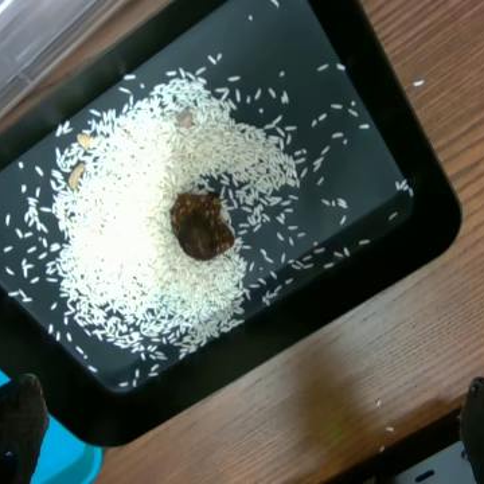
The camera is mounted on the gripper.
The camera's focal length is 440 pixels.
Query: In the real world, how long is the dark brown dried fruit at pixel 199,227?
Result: 4.1 cm
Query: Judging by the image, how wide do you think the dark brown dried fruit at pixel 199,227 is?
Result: 2.9 cm
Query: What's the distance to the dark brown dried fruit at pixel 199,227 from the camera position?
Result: 25.1 cm
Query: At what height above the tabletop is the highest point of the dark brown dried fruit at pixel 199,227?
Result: 2.7 cm
